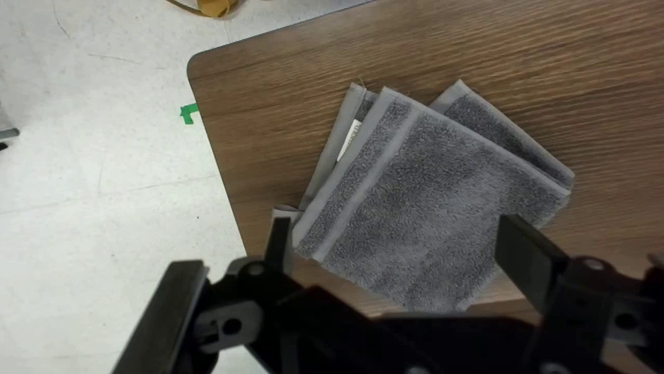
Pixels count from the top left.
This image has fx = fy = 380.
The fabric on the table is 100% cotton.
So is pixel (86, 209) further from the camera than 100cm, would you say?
yes
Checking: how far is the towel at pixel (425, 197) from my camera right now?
The depth is 32.7cm.
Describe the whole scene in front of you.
A grey towel lies loosely folded on a brown wood-grain tabletop, with dark gripper fingers reaching in from the bottom of the view. A pale floor shows to the left of the table, and a small piece of green tape is visible by the table's edge.
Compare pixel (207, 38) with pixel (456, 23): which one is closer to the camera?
Pixel (456, 23) is nearer the lens.
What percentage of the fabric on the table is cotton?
The fabric on the table is 100% cotton.
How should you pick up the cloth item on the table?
Pinch an edge and lift gently.
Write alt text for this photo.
A loosely folded grey towel lies on a brown wood-grain table beneath a black robot gripper.
